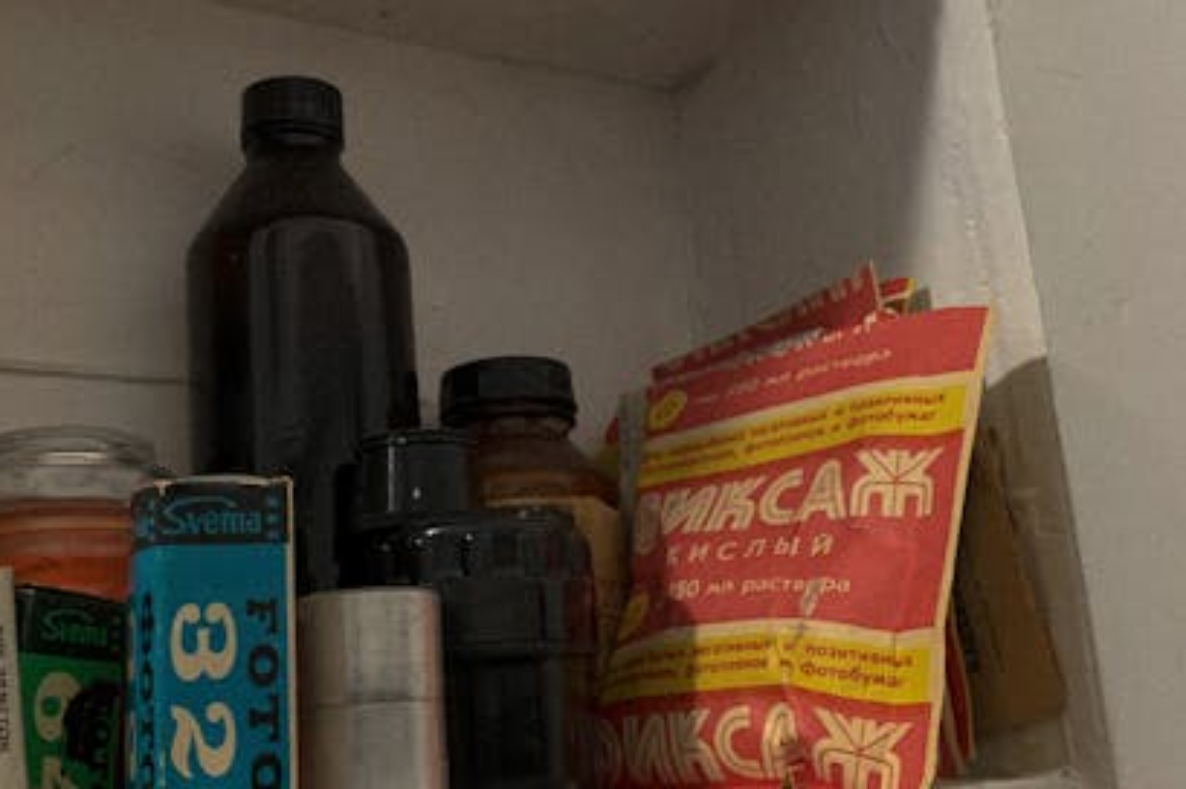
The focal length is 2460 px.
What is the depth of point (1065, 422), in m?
0.570
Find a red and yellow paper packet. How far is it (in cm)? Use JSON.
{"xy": [795, 569], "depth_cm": 54.0}
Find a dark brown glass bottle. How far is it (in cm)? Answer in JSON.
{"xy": [300, 314], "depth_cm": 57.6}
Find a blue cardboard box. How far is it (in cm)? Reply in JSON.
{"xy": [213, 662], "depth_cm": 46.6}
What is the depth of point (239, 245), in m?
0.585
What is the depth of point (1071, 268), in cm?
58.4
